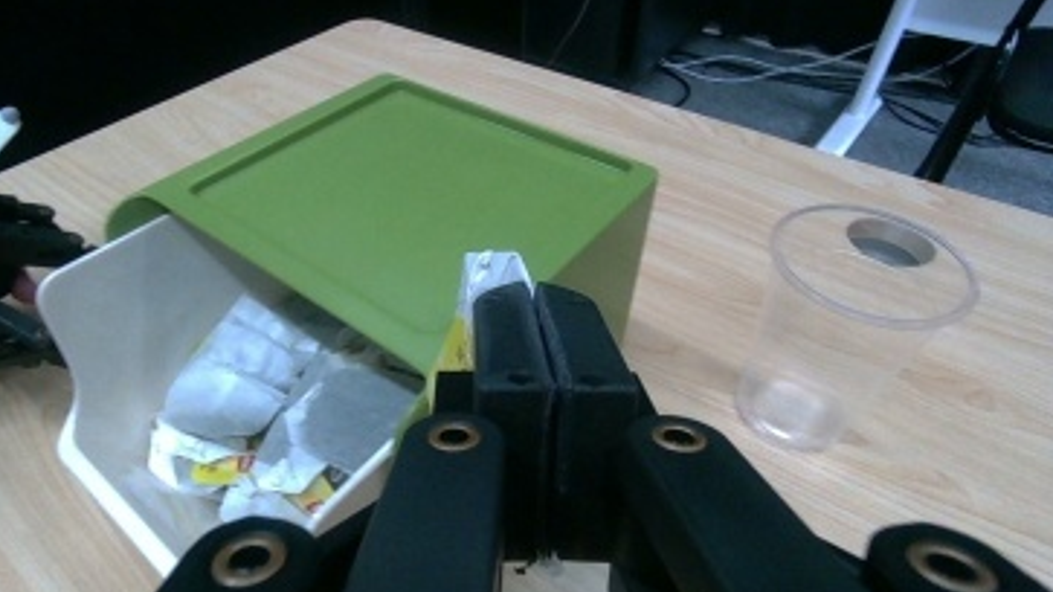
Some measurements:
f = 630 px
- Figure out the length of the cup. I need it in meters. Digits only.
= 0.103
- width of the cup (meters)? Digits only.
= 0.066
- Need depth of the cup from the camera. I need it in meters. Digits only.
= 0.265
